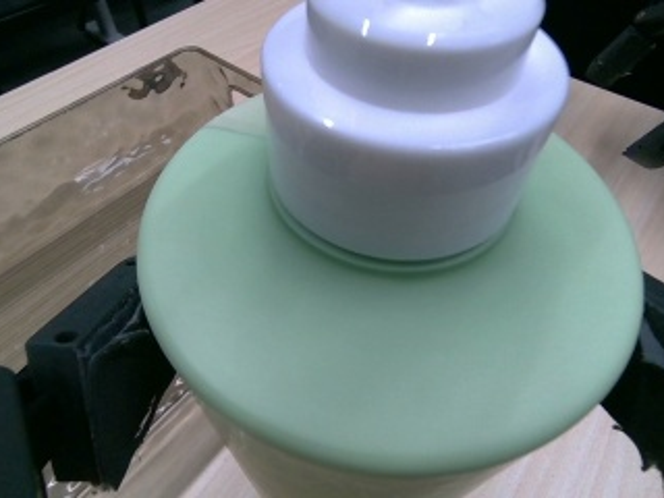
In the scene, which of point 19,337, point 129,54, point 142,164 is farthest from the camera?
point 129,54

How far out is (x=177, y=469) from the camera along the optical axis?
8.44 inches

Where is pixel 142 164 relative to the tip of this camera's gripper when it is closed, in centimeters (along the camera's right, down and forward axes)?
(-14.6, -6.8, 21.0)

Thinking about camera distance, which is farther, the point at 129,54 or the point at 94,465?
the point at 129,54

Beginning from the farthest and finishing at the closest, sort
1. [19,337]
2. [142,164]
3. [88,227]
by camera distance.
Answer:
[142,164] → [88,227] → [19,337]

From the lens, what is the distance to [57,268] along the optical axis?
0.924 feet

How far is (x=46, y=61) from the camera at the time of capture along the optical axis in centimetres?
150.9

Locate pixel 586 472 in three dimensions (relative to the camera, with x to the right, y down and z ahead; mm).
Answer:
(123, 108, 217)

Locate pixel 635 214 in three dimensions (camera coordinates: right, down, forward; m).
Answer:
(0.218, -0.025, 0.322)

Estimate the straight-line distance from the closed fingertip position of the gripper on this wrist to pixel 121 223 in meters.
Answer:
0.246

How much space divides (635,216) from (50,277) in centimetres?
39.6

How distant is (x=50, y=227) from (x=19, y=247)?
0.022 meters

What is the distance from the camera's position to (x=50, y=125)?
0.256 m

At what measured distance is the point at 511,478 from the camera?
0.214 m

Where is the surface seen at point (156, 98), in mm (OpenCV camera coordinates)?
(-118, -102, 302)

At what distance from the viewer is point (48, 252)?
0.289 meters

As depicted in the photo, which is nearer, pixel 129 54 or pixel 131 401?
pixel 131 401

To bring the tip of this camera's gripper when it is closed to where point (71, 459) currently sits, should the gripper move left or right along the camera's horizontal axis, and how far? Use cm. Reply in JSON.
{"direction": "left", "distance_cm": 4.8}

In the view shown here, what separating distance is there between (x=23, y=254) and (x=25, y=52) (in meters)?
1.659

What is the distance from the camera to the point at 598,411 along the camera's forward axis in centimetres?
23.4

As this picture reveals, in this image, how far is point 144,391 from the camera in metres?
0.076

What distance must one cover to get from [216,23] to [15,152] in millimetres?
299

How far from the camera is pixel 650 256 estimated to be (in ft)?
0.978

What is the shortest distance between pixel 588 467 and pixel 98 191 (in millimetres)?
332

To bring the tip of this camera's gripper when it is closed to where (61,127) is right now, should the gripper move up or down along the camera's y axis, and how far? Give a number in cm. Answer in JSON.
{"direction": "up", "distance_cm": 7.9}

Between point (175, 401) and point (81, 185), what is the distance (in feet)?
0.522
